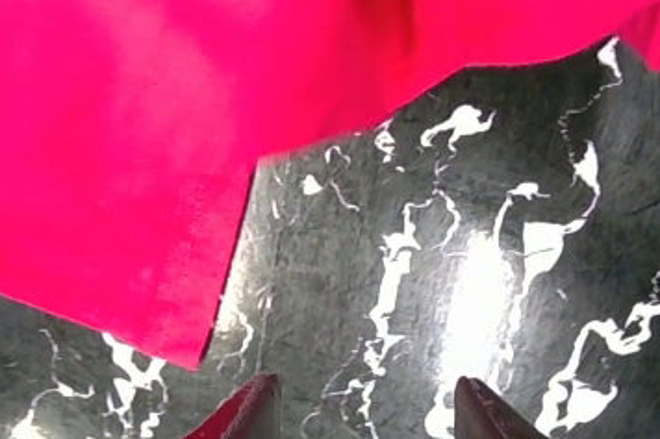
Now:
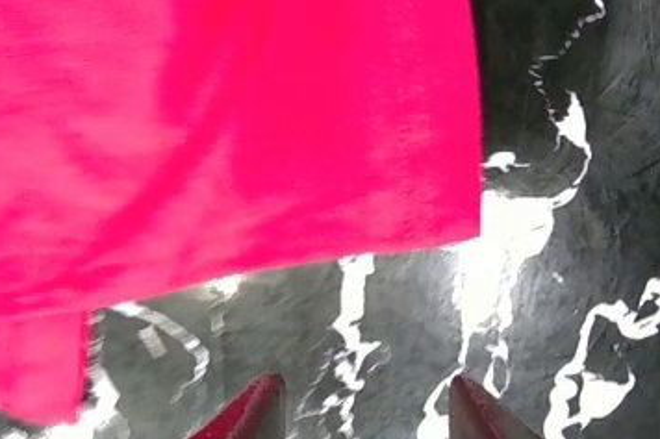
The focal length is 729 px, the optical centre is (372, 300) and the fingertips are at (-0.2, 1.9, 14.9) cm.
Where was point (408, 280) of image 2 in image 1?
[437, 282]
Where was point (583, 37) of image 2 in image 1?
[602, 99]
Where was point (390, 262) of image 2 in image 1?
[424, 264]
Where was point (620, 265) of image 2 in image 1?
[614, 289]
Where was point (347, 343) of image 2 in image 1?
[378, 332]
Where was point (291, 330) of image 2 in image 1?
[331, 316]
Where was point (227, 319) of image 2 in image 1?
[275, 301]
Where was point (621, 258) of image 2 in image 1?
[616, 282]
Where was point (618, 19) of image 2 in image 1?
[630, 88]
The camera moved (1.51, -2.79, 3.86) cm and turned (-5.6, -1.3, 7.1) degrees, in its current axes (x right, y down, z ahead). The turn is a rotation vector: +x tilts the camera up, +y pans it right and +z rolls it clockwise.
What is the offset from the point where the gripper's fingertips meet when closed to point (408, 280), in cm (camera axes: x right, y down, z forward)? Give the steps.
In image 1: (437, 282)
Lens distortion: small
With the camera's turn undone = (437, 282) rotated by (5.6, 1.3, -7.1) degrees = (447, 201)
Parallax in y = 201 - 280 = -79 px
Pixels from centre = 201 - 300 = -99 px
Depth = (focal length * move down - pixels from centre * move ahead) / parallax = (729 * (-2.79) - (-99) * 3.86) / (-79) = (-2033.91 - (-382.14)) / (-79) = -1651.77 / (-79) = 20.9 cm
Right of the camera = (x - centre x) * depth / focal length = (408 - 372) * 20.9 / 729 = 1.0 cm
Down from the camera = (y - centre y) * depth / focal length = (280 - 300) * 20.9 / 729 = -0.6 cm
Offset = (right, down, depth) - fingertips = (1.0, -0.6, 20.9) - (-0.2, 1.9, 14.9) = (1.2, -2.5, 6.0) cm
If I closed now, would that point be between the fingertips? no
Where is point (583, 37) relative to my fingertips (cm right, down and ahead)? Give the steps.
In image 1: (602, 99)
Lens distortion: small
With the camera's turn undone = (602, 99) rotated by (5.6, 1.3, -7.1) degrees = (596, -11)
Parallax in y = -11 - 37 = -48 px
Pixels from centre = -11 - 300 = -311 px
Depth = (focal length * move down - pixels from centre * move ahead) / parallax = (729 * (-2.79) - (-311) * 3.86) / (-48) = (-2033.91 - (-1200.46)) / (-48) = -833.45 / (-48) = 17.4 cm
Right of the camera = (x - centre x) * depth / focal length = (583 - 372) * 17.4 / 729 = 5.0 cm
Down from the camera = (y - centre y) * depth / focal length = (37 - 300) * 17.4 / 729 = -6.3 cm
Offset = (right, down, depth) - fingertips = (5.0, -6.3, 17.4) - (-0.2, 1.9, 14.9) = (5.2, -8.2, 2.5) cm
If I closed now, would that point be between the fingertips? no
